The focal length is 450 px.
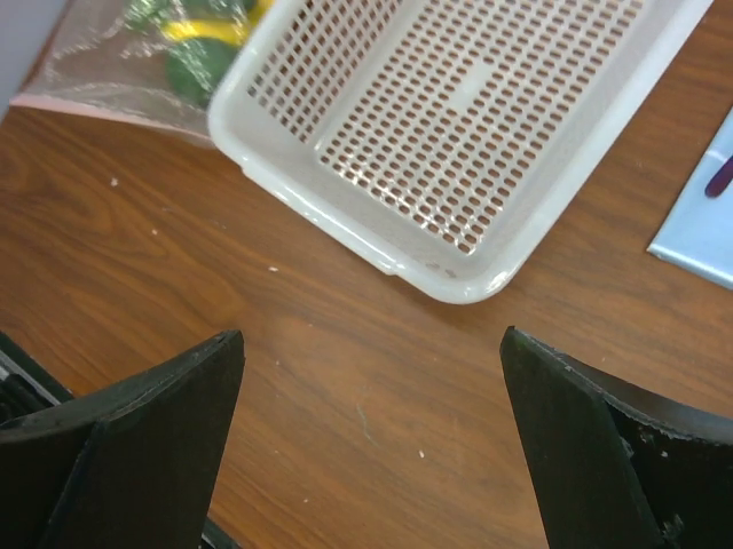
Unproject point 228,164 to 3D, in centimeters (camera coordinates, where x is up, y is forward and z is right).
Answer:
(12.2, 46.7, -15.3)

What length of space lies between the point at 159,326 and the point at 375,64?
1.111 feet

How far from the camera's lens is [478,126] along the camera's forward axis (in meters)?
0.395

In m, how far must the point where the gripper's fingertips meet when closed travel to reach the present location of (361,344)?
0.251

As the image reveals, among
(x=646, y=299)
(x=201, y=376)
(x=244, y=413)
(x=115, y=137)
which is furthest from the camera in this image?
(x=115, y=137)

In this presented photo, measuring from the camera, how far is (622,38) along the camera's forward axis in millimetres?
371

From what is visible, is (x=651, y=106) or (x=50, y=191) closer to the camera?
(x=651, y=106)

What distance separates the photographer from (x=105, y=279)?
487 mm

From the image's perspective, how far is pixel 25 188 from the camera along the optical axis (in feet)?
1.783

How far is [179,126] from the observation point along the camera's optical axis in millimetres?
422

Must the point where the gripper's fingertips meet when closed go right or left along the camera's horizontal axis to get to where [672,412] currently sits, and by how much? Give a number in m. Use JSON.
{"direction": "right", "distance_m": 0.053}

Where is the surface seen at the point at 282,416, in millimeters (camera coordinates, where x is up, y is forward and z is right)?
(-123, 407, -85)

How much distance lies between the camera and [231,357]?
13.5 cm

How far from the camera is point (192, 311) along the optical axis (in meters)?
0.450

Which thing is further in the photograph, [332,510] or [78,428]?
[332,510]

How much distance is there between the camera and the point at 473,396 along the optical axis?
0.363 meters

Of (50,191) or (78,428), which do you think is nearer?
(78,428)

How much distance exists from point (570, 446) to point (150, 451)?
0.087 m

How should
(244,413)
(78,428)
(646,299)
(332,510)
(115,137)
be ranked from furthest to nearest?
(115,137)
(244,413)
(332,510)
(646,299)
(78,428)

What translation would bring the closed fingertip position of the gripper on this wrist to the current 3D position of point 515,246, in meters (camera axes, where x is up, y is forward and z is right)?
(0.039, 0.121, 0.085)

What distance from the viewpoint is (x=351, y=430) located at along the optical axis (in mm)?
388

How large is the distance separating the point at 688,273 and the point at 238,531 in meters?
0.431

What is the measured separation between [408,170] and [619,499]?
0.359 m

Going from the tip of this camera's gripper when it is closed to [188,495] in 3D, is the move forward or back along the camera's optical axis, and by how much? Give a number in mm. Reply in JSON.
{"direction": "back", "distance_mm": 45}

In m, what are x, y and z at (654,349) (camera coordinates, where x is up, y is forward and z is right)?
(-0.051, 0.333, 0.208)

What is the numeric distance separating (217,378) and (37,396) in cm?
50.2

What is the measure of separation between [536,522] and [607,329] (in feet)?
0.510
